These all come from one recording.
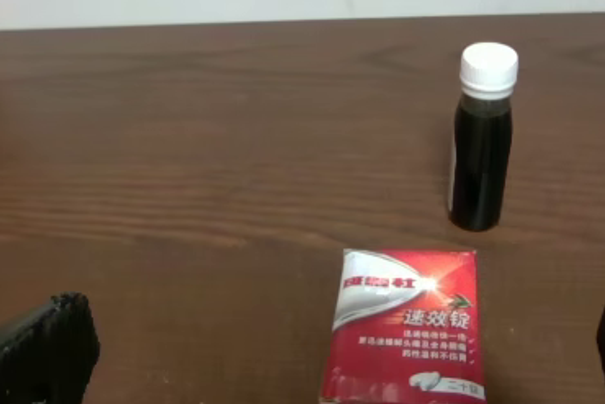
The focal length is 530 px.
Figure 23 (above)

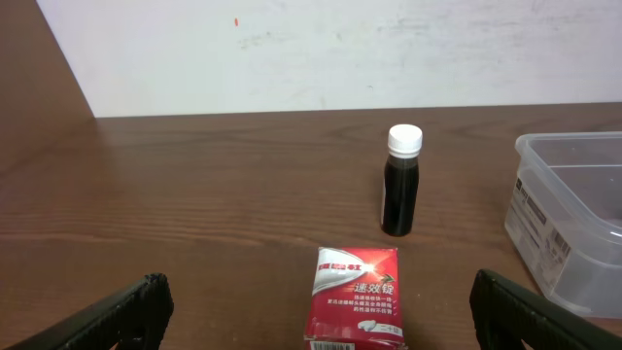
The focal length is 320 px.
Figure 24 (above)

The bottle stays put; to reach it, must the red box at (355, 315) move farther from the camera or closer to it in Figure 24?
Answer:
Farther
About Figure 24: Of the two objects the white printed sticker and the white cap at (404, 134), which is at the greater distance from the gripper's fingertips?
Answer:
The white printed sticker
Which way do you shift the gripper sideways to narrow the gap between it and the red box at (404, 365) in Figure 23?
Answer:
Right
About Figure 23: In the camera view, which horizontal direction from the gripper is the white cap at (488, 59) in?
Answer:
Right
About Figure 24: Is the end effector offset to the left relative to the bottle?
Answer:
Yes
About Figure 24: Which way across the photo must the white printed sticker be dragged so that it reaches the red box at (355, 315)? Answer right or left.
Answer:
Left
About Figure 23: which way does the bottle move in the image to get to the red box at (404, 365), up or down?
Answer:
Down
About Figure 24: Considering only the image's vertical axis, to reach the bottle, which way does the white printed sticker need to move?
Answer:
Up
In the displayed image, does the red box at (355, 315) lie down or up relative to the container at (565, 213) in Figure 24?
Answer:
Down
